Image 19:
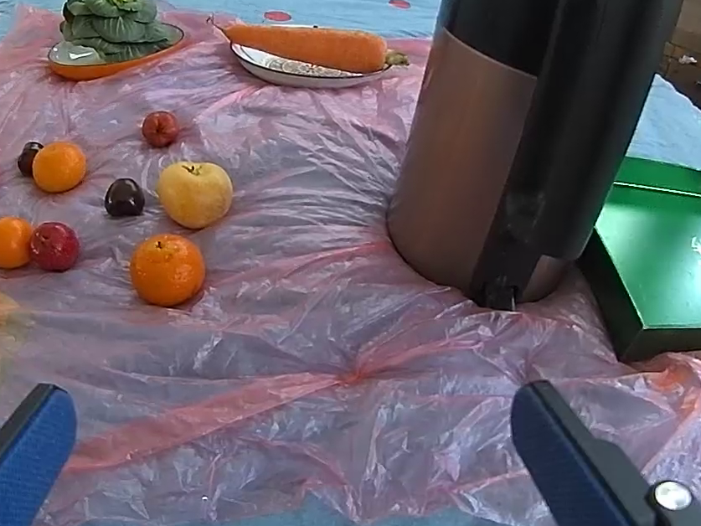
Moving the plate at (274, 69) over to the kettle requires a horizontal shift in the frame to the right.
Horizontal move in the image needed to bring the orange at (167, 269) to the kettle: right.
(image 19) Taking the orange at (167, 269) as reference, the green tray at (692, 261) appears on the right side in the photo.
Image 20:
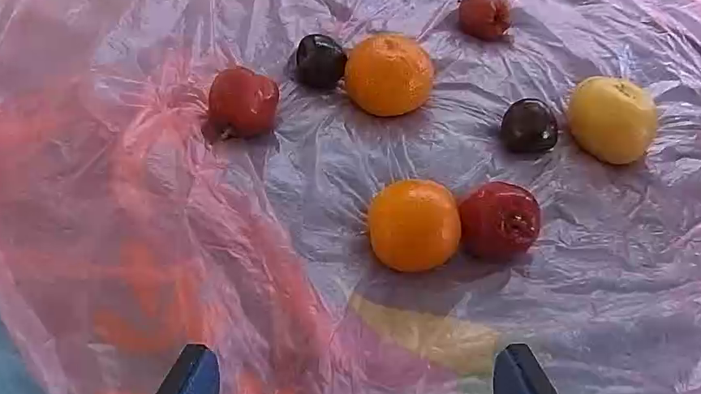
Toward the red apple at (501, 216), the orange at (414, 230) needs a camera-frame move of 4 centimeters right, 1 centimeter up and 0 centimeters forward.
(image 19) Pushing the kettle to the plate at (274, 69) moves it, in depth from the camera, farther
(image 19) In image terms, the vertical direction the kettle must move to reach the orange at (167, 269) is down.
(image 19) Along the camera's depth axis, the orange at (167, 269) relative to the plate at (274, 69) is closer.
